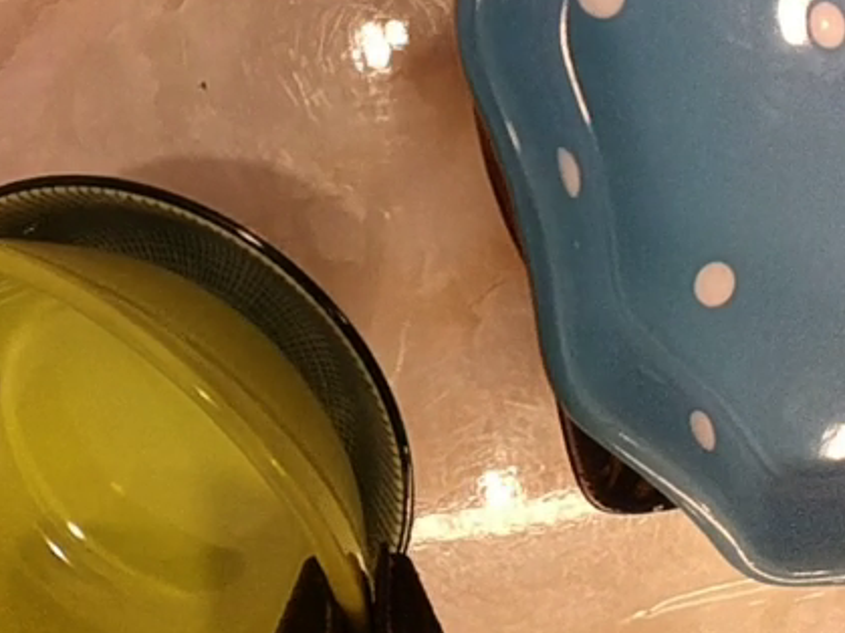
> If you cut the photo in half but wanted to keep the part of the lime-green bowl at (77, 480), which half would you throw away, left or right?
right
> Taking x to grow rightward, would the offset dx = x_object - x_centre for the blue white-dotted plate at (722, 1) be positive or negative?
positive
